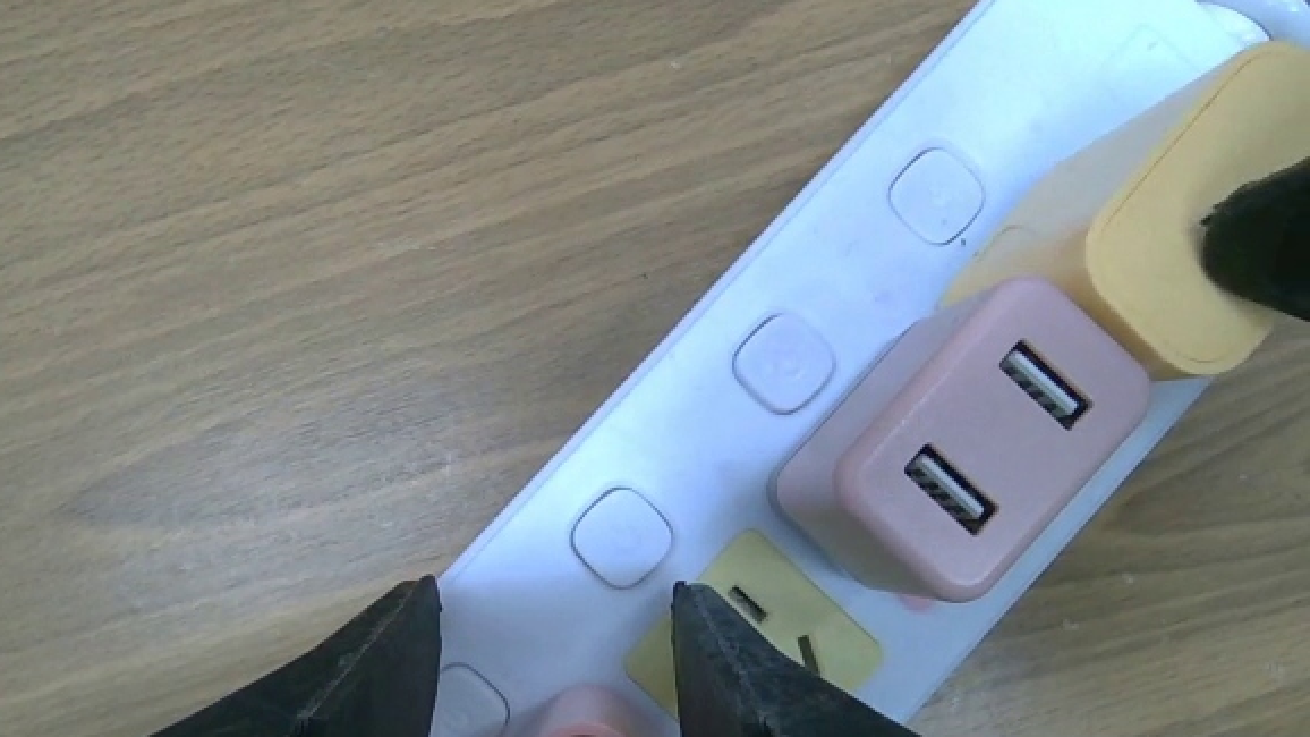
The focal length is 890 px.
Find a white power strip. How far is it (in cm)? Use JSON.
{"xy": [1086, 35], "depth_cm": 15.8}
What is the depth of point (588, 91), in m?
0.187
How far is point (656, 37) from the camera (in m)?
0.188
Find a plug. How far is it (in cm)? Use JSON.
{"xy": [1107, 227], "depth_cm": 11.1}
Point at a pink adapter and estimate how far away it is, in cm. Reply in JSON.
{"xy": [1005, 397], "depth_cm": 11.0}
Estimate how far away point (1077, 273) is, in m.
0.112
